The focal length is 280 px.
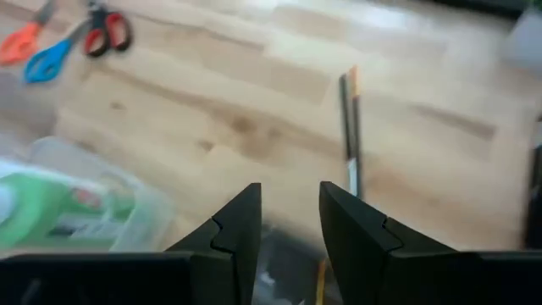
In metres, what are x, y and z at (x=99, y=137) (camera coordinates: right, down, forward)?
(-0.220, -0.018, 0.355)

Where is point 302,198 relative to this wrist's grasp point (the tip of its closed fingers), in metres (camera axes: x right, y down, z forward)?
(0.024, 0.031, 0.184)

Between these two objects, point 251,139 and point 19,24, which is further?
point 19,24

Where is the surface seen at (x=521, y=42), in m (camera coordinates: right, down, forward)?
(0.284, -0.123, 0.309)

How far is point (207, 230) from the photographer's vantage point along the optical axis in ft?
0.222

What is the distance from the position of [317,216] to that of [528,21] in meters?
0.325

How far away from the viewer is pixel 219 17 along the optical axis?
38.7 centimetres

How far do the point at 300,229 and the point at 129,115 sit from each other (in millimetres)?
259

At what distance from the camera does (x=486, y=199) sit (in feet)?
0.874

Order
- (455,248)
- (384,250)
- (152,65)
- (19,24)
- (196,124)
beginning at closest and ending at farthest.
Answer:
(384,250) < (455,248) < (196,124) < (152,65) < (19,24)

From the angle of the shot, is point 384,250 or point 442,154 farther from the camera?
point 442,154

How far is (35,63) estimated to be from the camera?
40.9 cm

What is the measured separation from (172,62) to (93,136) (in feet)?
0.466

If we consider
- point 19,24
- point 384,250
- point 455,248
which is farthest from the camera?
point 19,24

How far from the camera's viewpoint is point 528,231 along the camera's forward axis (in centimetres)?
25.3

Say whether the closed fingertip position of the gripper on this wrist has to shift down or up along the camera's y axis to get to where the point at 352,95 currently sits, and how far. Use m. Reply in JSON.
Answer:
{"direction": "up", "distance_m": 0.084}

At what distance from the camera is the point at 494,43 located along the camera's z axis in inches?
12.38

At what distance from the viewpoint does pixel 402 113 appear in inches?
12.02

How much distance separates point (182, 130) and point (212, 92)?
2.36 inches

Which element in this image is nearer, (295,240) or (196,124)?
(295,240)

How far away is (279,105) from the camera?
33.1cm

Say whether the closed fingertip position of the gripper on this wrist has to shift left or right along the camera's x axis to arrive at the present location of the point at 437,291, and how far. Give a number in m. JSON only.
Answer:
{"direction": "right", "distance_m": 0.017}

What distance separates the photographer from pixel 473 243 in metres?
0.258

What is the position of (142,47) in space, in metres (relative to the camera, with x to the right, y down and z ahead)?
(-0.181, -0.150, 0.392)

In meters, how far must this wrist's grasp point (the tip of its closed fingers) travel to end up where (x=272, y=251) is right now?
0.191

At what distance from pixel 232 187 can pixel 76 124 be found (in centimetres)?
23.7

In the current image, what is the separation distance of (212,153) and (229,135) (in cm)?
2.8
